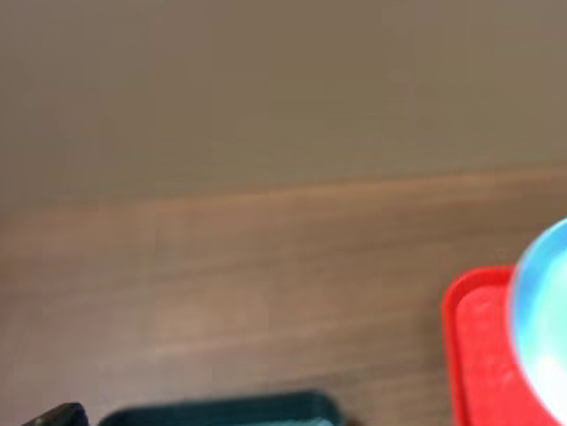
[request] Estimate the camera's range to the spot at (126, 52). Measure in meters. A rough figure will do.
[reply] 0.53 meters.
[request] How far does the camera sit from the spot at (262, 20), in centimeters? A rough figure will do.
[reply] 50 centimeters.
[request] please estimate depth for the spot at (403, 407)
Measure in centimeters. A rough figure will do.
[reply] 45 centimeters.
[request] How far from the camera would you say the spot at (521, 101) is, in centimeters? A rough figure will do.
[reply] 55 centimeters.
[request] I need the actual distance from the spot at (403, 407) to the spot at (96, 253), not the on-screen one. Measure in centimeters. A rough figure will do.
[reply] 35 centimeters.
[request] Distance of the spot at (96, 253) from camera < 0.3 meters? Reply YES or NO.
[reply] NO.
